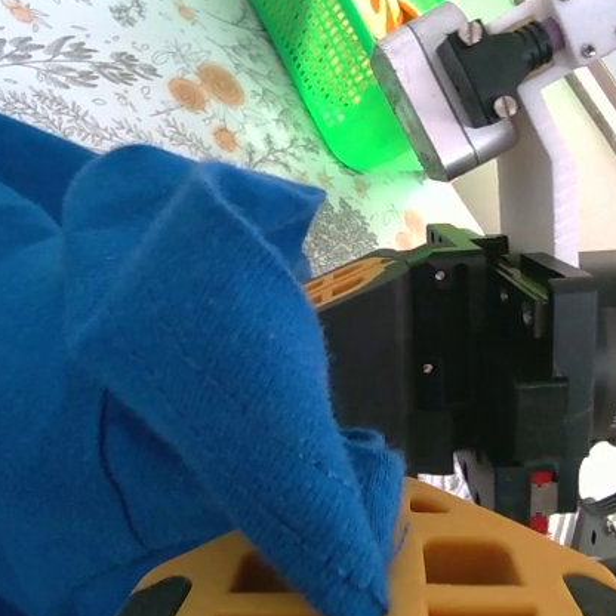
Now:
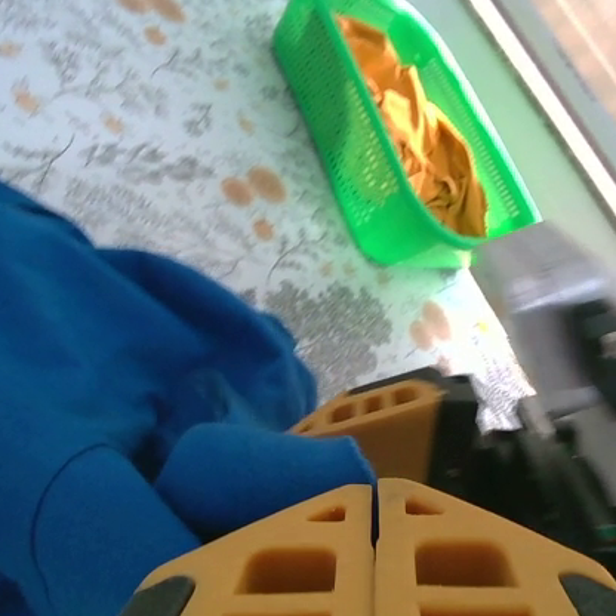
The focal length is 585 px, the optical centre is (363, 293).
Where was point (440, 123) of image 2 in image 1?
[401, 4]
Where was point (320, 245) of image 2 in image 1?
[290, 153]
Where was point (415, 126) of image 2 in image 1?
[376, 10]
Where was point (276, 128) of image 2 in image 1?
[221, 14]
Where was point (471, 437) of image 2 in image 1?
moved
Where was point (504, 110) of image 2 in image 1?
out of view
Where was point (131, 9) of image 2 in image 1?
out of view
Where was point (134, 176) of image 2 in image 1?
[60, 79]
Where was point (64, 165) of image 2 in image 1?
out of view
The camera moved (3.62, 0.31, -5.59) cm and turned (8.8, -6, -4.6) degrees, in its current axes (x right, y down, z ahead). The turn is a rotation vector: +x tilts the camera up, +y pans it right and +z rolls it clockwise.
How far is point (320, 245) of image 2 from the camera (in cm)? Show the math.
In image 1: (290, 153)
Lens distortion: small
Without the rotation = (290, 153) rotated by (-8.8, 6, 4.6) degrees = (360, 243)
Parallax in x = 360 - 320 = 40 px
Pixels from centre = 360 - 363 = -3 px
Depth = (focal length * move right - pixels from centre * move ahead) / parallax = (585 * 3.62 - (-3) * (-5.59)) / 40 = (2117.7 - 16.77) / 40 = 2100.93 / 40 = 52.5 cm
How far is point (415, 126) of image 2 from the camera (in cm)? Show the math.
In image 1: (376, 10)
Lens distortion: small
Without the rotation = (376, 10) rotated by (-8.8, 6, 4.6) degrees = (453, 116)
Parallax in x = 453 - 415 = 38 px
Pixels from centre = 453 - 363 = 90 px
Depth = (focal length * move right - pixels from centre * move ahead) / parallax = (585 * 3.62 - 90 * (-5.59)) / 38 = (2117.7 - (-503.1)) / 38 = 2620.8 / 38 = 69.0 cm
